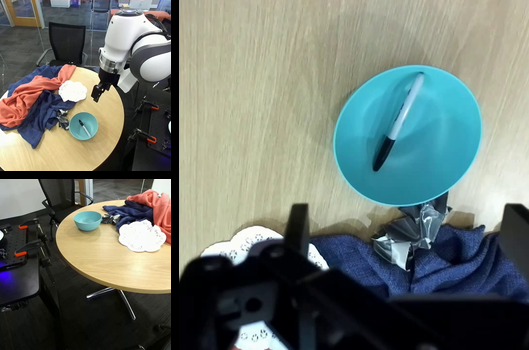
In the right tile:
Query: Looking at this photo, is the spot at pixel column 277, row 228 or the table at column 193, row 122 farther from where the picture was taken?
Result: spot at pixel column 277, row 228
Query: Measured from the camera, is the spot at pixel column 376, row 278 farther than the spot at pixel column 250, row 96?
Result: Yep.
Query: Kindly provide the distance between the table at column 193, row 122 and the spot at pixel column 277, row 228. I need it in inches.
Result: 7.2
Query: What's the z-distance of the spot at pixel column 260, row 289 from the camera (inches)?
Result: 4.4
